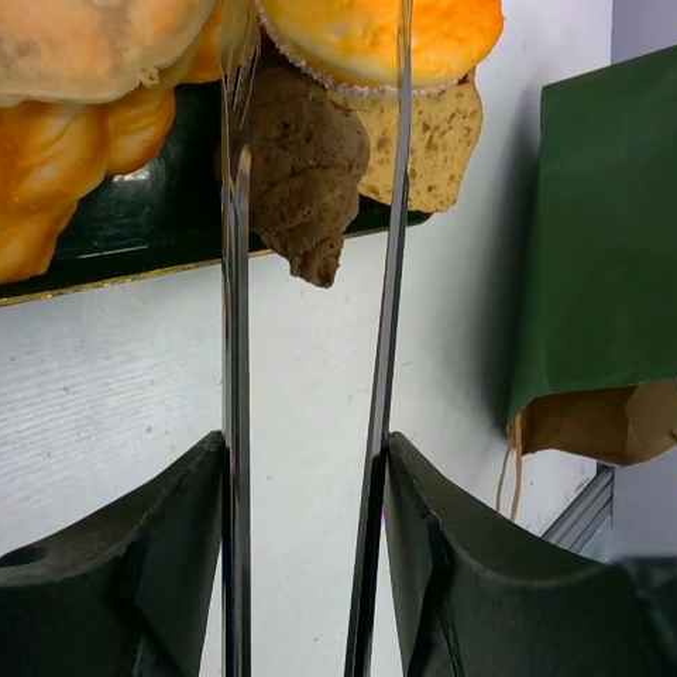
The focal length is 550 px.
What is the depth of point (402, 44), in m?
0.22
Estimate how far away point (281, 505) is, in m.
0.32
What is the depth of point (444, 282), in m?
0.42
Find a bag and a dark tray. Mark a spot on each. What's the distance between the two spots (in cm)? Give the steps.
Bag: at (633, 306), depth ≈ 33.5 cm
Dark tray: at (151, 222), depth ≈ 24.2 cm
Difference in the image plane ≈ 26.5 cm
Depth difference = 33.5 - 24.2 = 9.3 cm
Total distance = √(difference in the image plane² + depth difference²) = √(26.5² + 9.3²) = 28.1 cm
